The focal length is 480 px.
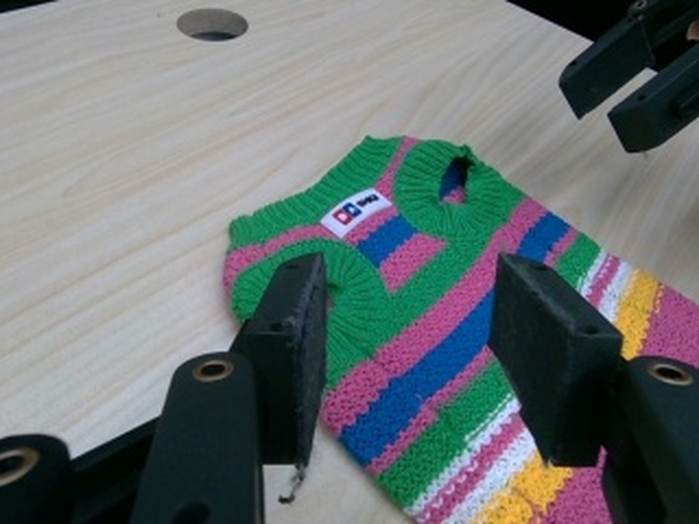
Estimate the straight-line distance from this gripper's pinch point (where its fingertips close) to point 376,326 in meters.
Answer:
0.081

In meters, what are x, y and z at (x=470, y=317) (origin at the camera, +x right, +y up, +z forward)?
(0.052, -0.024, 0.201)

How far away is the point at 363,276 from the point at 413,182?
65mm

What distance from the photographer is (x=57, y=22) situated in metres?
0.324

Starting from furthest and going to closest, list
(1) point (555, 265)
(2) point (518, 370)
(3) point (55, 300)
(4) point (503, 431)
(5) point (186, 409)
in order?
1. (1) point (555, 265)
2. (3) point (55, 300)
3. (4) point (503, 431)
4. (2) point (518, 370)
5. (5) point (186, 409)

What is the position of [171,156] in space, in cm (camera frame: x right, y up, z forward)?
(-9.4, 5.6, 25.4)

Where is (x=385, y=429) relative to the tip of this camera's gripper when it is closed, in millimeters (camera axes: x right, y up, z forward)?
(-2, -52, 54)

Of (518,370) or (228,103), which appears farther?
(228,103)

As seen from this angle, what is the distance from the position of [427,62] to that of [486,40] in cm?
7.1

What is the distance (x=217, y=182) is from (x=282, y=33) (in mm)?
164

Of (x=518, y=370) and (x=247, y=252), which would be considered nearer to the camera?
(x=518, y=370)

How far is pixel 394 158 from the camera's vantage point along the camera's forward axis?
0.829 feet

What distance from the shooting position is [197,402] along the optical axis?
6.5cm

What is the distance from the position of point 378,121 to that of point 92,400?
214 millimetres

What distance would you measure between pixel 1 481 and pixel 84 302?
0.515ft

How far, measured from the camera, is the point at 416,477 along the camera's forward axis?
0.159 metres

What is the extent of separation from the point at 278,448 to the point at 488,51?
1.207 ft

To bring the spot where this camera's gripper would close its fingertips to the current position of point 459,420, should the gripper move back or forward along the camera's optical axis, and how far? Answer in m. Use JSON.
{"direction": "forward", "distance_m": 0.058}

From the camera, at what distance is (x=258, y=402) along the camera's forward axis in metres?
0.072

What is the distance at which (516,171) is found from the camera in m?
0.277

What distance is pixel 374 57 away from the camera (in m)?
0.340

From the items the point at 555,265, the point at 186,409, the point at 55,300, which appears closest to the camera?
the point at 186,409

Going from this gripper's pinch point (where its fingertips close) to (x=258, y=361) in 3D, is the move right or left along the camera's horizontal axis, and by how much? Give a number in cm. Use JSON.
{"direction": "left", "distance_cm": 2.9}

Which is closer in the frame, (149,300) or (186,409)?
(186,409)

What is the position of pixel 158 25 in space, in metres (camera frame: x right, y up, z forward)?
(-0.134, 0.167, 0.337)

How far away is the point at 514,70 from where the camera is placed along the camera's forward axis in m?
0.351

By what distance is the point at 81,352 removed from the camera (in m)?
0.182
